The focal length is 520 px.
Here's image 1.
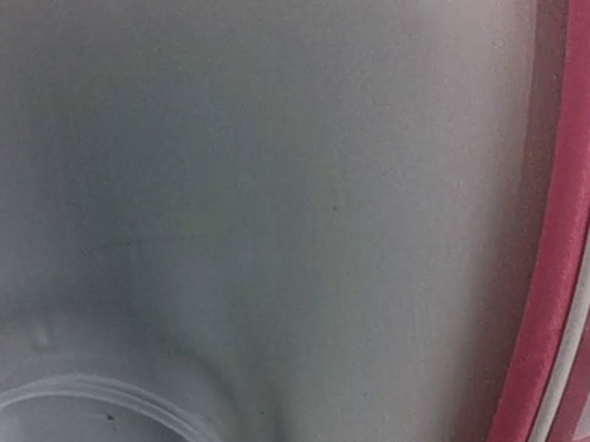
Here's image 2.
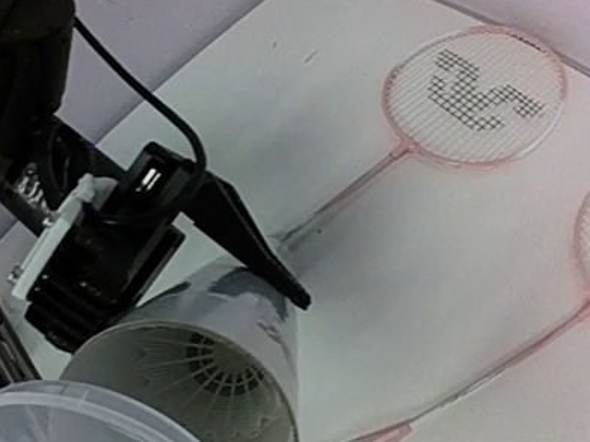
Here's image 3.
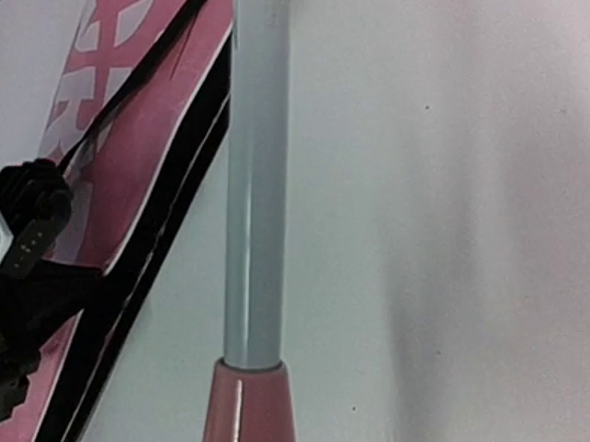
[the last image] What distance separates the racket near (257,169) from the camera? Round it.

About 0.07 m.

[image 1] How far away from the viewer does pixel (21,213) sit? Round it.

It's roughly 0.08 m from the lens.

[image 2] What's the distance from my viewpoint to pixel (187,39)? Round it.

0.71 m.

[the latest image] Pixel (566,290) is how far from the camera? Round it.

The depth is 0.20 m.

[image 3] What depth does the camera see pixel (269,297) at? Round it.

The camera is 0.07 m from pixel (269,297).

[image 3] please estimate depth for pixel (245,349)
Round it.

The camera is 0.06 m from pixel (245,349).

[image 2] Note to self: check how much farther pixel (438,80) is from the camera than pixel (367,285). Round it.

Around 0.10 m deeper.

